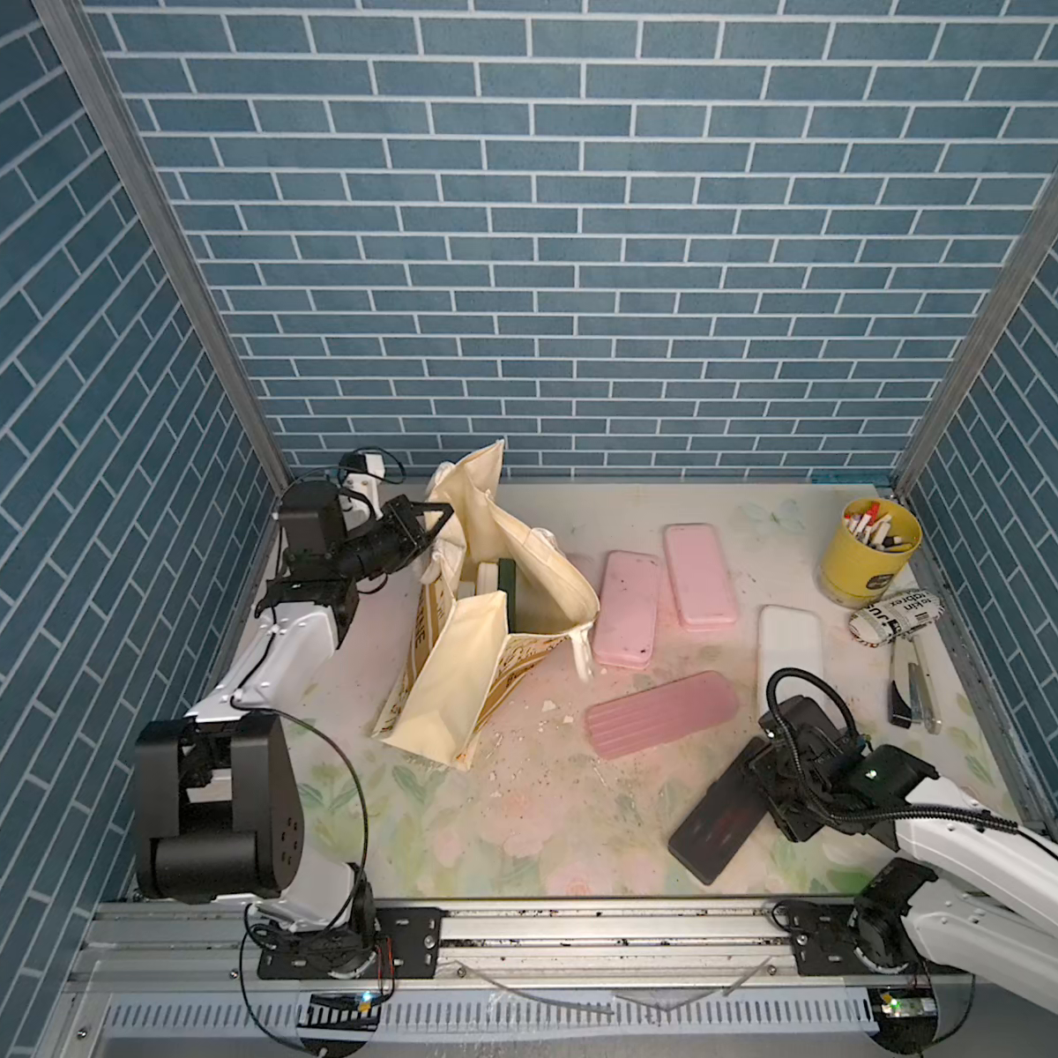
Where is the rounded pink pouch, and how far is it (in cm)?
(663, 711), 95.0 cm
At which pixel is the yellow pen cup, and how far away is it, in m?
(873, 540), 1.015 m
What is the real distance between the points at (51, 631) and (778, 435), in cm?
110.6
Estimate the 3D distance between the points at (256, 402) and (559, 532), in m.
0.569
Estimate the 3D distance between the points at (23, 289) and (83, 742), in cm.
50.0
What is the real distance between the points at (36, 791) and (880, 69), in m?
1.237
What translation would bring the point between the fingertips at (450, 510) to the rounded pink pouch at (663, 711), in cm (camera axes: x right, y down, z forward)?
29.2, 29.1, 10.1
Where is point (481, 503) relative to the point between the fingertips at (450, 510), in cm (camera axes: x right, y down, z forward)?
4.2, -0.8, -1.0
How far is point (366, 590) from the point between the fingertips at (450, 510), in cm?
15.3
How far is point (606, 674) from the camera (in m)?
0.983
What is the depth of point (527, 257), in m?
0.932
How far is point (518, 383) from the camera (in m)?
1.102
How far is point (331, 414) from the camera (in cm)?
115.9
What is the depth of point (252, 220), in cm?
89.2
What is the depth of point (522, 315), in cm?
100.3
